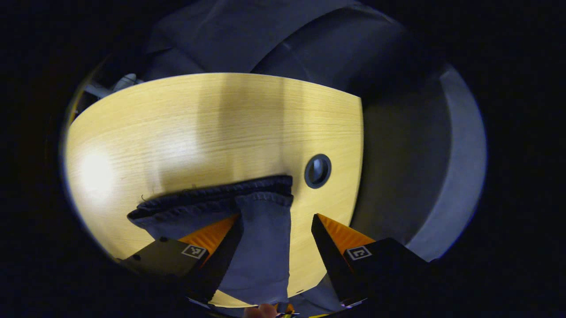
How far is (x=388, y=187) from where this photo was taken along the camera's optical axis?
0.693ft

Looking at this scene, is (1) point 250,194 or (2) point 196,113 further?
(1) point 250,194

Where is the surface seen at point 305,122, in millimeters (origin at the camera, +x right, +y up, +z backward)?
(28, 54, -163)

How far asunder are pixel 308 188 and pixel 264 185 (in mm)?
72

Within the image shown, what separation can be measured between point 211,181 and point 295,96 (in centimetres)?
13.8

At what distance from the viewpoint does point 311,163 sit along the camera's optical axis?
7.15 inches

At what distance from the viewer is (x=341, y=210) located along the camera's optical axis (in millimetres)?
256

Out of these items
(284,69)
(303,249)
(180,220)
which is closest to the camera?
(180,220)

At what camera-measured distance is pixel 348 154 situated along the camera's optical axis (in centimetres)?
22.3

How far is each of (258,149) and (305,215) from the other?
13.7 centimetres

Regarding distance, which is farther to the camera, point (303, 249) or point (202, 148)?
point (303, 249)

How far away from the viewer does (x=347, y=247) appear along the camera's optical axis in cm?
7.5

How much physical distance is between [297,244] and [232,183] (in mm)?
181

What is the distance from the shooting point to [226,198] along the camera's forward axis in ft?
0.402

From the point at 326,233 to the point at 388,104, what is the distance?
0.255 meters

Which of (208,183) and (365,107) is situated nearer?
(208,183)

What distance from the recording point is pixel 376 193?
0.790 ft

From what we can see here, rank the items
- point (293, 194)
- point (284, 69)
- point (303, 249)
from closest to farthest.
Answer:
point (293, 194), point (303, 249), point (284, 69)

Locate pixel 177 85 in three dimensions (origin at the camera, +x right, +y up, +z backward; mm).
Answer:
(-97, 80, -84)

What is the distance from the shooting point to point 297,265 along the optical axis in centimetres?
24.1

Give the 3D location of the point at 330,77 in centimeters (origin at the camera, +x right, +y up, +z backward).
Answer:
(12.0, 23.8, -28.1)

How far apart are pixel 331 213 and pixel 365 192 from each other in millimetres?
100

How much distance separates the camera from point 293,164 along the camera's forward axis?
16.7cm
